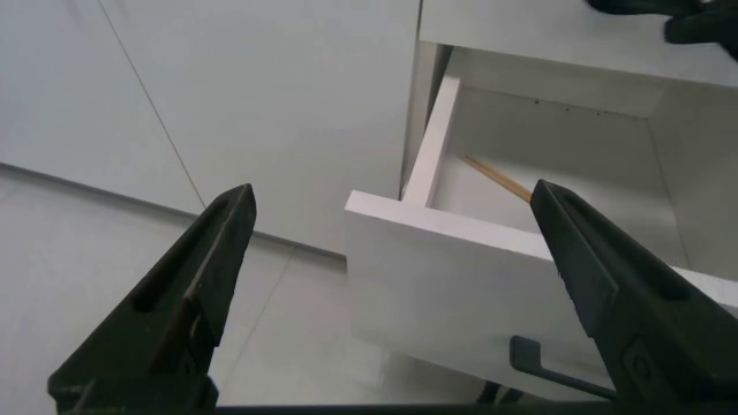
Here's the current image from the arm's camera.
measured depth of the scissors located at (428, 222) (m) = No scissors visible.
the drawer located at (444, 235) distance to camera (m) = 0.22
